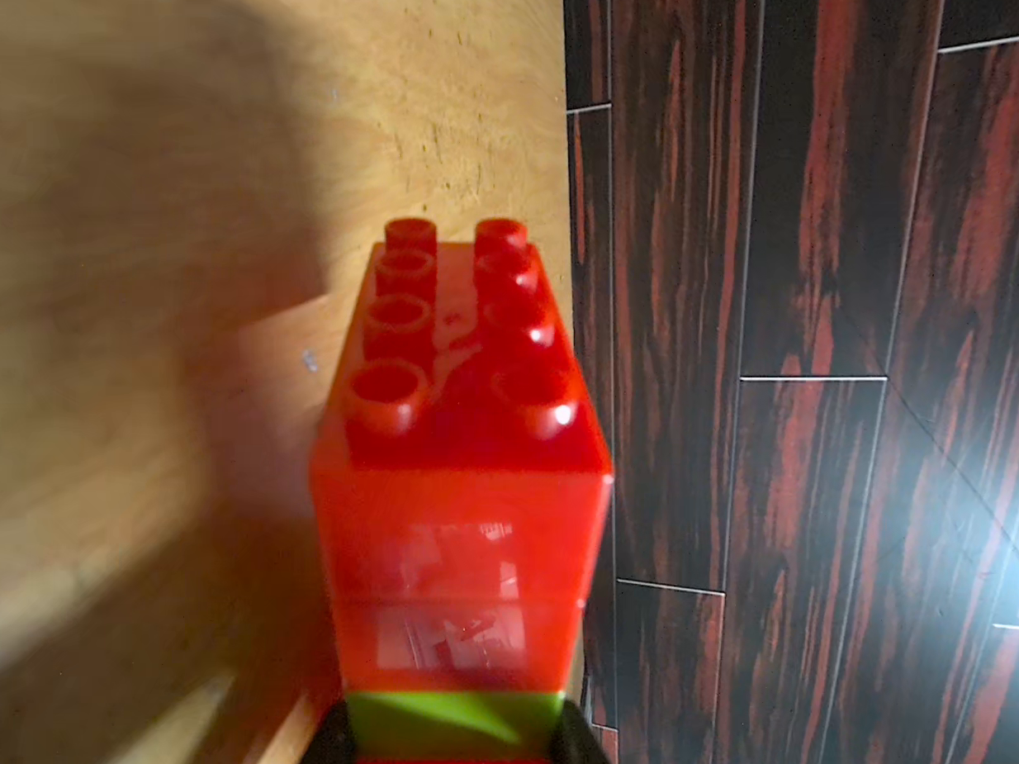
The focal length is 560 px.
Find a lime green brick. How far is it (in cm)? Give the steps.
Location: (403, 723)
Endpoints: (352, 725), (555, 725)
Size in pixels = 555 - 352 = 203 px
Physical size ≈ 3.0 cm
Depth = focal length × physical size / size in pixels = 560 × 3.0 / 203 = 8.3 cm
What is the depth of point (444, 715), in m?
0.08
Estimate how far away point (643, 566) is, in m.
0.61
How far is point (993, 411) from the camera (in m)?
0.45
